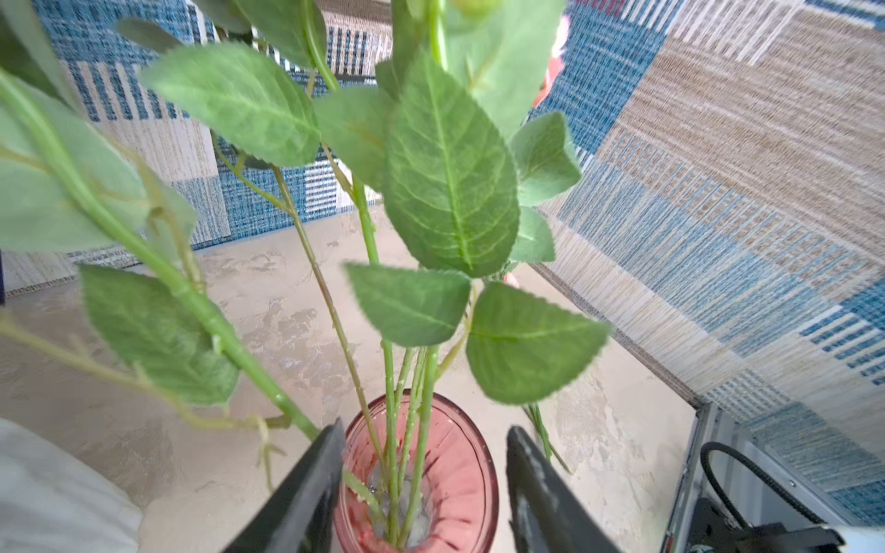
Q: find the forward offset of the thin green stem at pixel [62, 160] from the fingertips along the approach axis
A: Approximately 0.010 m
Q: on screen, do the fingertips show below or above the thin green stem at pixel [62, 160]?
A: Below
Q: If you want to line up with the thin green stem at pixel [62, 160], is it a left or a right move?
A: Left
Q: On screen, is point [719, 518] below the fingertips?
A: Yes
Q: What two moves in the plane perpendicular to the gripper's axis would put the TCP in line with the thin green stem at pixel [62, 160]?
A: 0.078 m to the left, 0.077 m up
